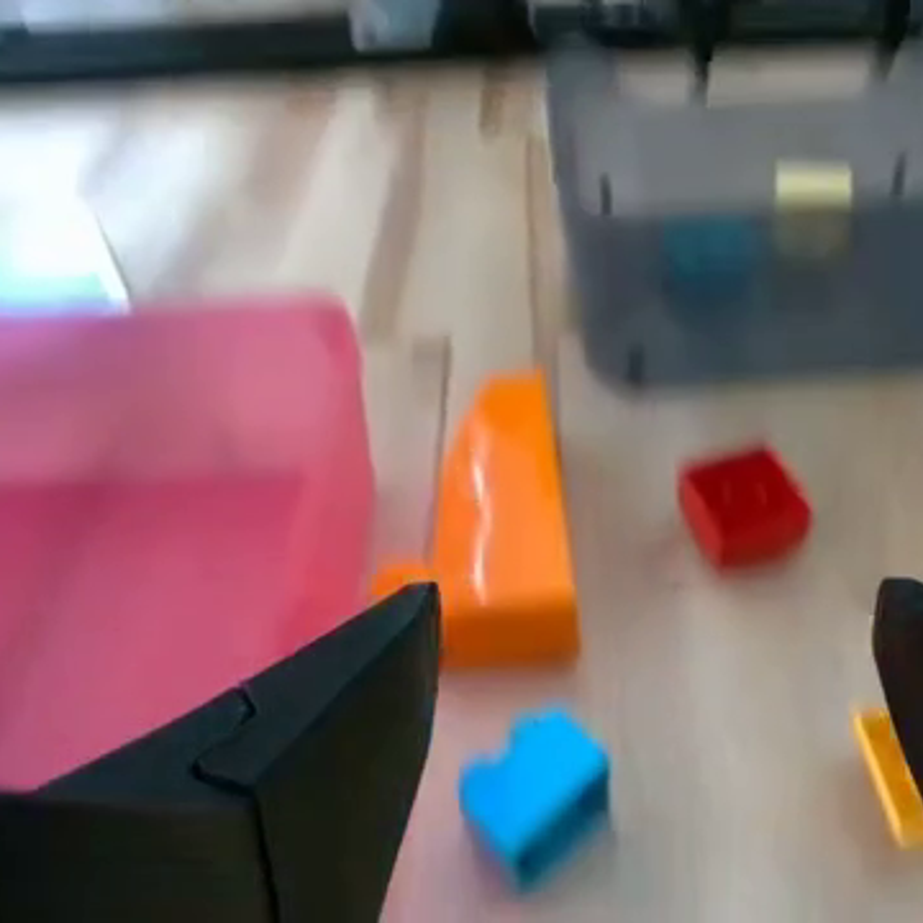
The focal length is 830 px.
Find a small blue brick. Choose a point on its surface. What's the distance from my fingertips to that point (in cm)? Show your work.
Where the fingertips would meet: at (666, 614), depth ≈ 11.0 cm
Small blue brick: at (534, 793), depth ≈ 18.8 cm
Forward = object depth − fingertip depth = 18.8 − 11.0 = 7.8 cm
Right of the fingertips ≈ -2.3 cm
Down from the fingertips ≈ 5.5 cm
Distance = √(forward² + right² + down²) = √(7.8² + (-2.3)² + 5.5²) = 9.8 cm
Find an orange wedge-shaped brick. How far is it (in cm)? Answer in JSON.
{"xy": [498, 567], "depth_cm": 23.2}
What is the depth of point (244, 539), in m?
0.280
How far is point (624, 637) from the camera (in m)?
0.250
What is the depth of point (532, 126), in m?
0.476
